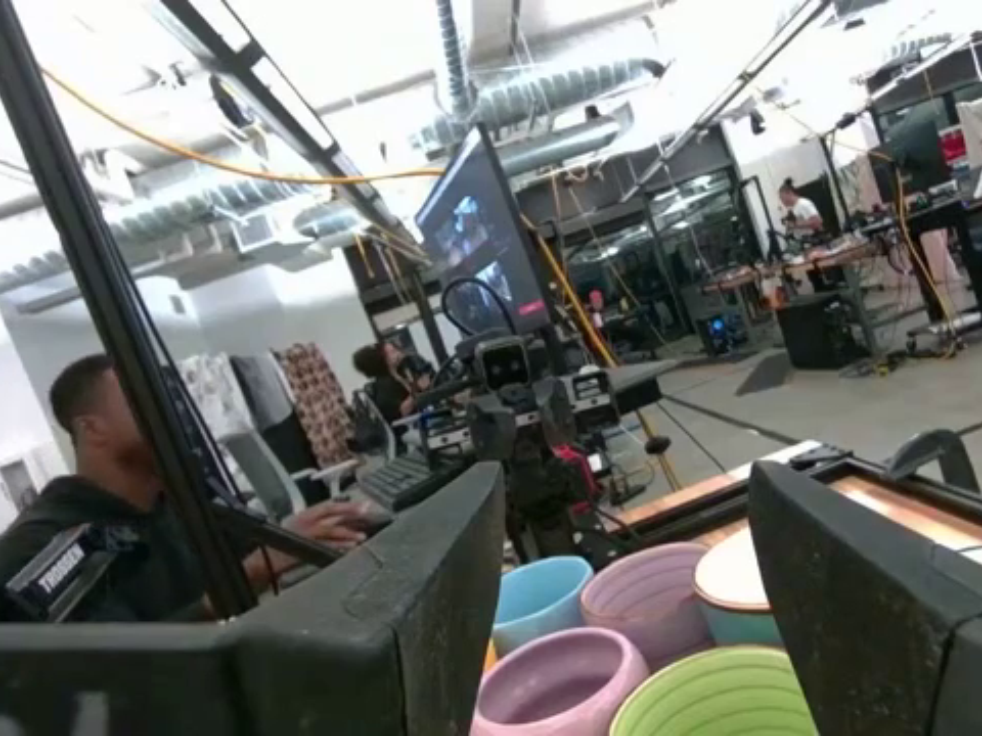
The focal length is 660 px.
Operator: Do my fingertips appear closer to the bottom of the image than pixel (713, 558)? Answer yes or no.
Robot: no
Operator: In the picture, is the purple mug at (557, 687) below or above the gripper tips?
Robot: below
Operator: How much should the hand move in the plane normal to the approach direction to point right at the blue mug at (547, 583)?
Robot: left by 3.1 cm / down by 25.8 cm
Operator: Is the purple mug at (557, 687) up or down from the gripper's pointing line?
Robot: down
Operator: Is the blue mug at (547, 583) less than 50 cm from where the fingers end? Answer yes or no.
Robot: yes
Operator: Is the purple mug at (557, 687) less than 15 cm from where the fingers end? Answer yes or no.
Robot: no
